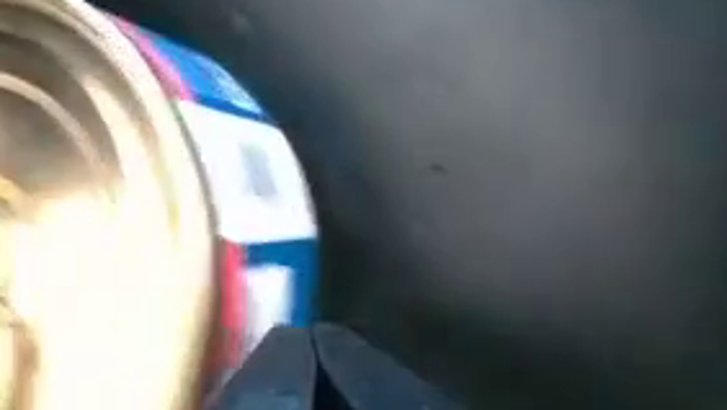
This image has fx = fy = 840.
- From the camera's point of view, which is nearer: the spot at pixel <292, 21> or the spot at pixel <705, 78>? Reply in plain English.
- Should be the spot at pixel <705, 78>.
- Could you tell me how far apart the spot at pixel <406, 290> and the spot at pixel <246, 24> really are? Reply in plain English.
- Best guess: 5.5 cm.
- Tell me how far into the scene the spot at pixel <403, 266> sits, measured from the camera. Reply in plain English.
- It's roughly 14.1 cm from the lens.
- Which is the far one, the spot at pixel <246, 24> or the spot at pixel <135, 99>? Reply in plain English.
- The spot at pixel <246, 24>.
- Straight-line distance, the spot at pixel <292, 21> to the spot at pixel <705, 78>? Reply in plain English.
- roughly 6.5 cm
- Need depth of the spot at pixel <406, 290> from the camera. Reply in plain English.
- Around 14.1 cm.
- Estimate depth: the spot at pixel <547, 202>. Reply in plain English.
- Looks like 13.4 cm.
